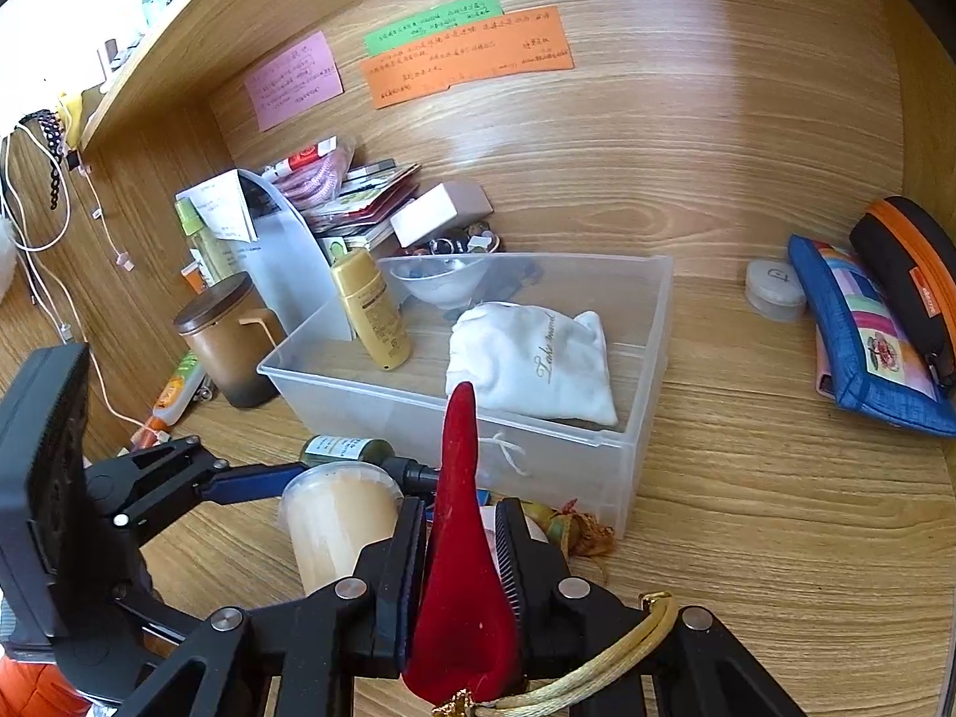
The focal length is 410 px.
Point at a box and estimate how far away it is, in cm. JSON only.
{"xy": [628, 462], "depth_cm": 14.5}
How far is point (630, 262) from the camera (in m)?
0.239
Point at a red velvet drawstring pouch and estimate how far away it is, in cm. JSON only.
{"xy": [460, 587], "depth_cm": 8.1}
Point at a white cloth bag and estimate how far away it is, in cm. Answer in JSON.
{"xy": [535, 363], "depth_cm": 22.7}
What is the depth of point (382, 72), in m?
0.298
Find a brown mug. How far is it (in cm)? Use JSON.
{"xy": [226, 343], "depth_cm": 31.9}
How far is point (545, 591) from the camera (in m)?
0.081
